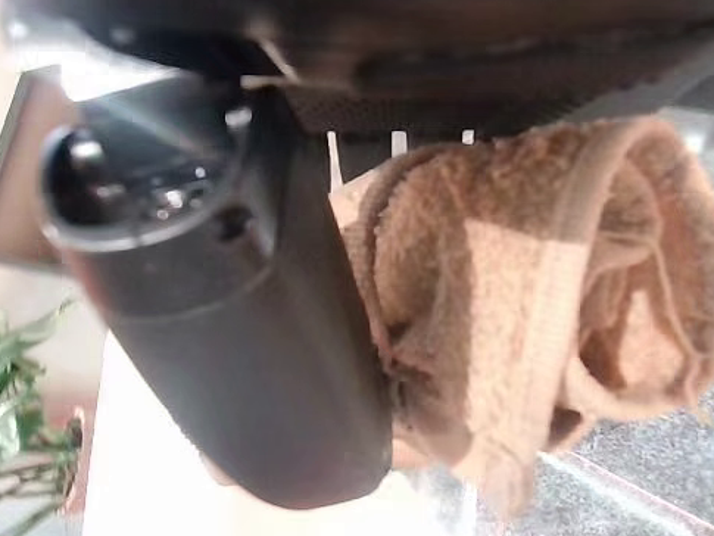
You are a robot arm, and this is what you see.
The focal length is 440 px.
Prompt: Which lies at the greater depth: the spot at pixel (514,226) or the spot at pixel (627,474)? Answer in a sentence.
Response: The spot at pixel (627,474) is more distant.

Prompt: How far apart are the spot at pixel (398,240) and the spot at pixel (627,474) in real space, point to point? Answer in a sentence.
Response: That's roughly 539 mm.

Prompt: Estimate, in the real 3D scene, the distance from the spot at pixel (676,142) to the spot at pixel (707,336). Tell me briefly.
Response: 33 mm or so.

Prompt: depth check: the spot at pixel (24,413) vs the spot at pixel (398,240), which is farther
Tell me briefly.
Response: the spot at pixel (24,413)

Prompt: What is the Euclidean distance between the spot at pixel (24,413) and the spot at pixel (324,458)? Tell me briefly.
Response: About 1171 mm.

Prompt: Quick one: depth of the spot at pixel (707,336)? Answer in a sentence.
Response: It's roughly 71 mm from the lens.

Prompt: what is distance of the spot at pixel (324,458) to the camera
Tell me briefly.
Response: Around 76 mm.

